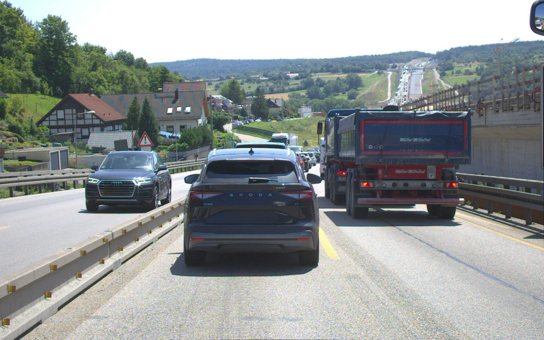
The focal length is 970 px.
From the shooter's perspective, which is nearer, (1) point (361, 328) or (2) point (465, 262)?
(1) point (361, 328)

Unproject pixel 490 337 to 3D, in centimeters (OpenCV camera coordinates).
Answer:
(183, 141, 809)

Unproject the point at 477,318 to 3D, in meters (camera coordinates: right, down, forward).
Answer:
(1.92, 1.40, 8.96)

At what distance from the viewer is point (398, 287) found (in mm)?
11097

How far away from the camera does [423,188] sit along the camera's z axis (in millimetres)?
21494

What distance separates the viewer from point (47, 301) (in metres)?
9.00

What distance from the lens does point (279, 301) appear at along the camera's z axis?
9.93 m

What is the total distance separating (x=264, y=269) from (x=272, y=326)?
13.4 ft

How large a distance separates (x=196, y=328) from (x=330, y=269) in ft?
14.9

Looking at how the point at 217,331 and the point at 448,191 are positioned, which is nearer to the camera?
the point at 217,331

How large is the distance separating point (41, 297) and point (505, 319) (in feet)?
14.0

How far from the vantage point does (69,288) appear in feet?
32.8

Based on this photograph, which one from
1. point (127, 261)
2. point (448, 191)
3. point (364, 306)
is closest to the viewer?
point (364, 306)

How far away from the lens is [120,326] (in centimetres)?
852

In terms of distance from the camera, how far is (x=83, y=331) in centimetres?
842

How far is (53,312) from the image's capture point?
29.5 feet

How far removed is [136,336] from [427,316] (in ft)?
9.21

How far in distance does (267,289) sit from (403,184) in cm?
1109

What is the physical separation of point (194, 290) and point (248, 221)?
1.68 meters

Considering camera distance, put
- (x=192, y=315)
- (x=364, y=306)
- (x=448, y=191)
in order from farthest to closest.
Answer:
(x=448, y=191)
(x=364, y=306)
(x=192, y=315)

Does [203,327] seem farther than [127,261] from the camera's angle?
No

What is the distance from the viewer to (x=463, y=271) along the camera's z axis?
12.6 meters

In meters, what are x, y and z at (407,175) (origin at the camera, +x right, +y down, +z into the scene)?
(3.04, 0.19, 21.46)
